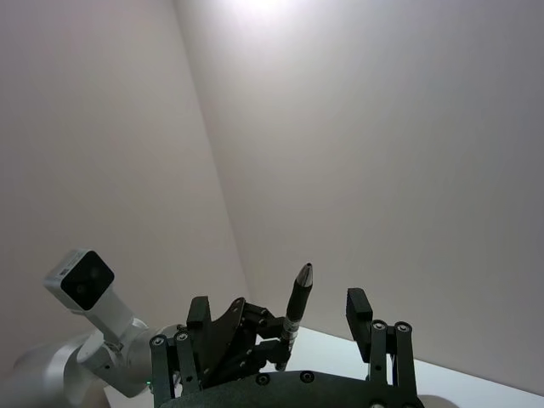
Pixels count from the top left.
Of the two, the spot at pixel x=217, y=157 and the spot at pixel x=75, y=285, the farther is the spot at pixel x=217, y=157.
Given the spot at pixel x=245, y=90 and the spot at pixel x=138, y=340, the farther one from the lens is the spot at pixel x=245, y=90.
The distance of the spot at pixel x=138, y=340 from the spot at pixel x=217, y=157 is about 70.7 cm.
The spot at pixel x=238, y=86 sits deeper in the scene than the spot at pixel x=461, y=322, by 25.6 cm.
Relative to the camera, the spot at pixel x=272, y=73 sits at a depth of 73.6 cm.
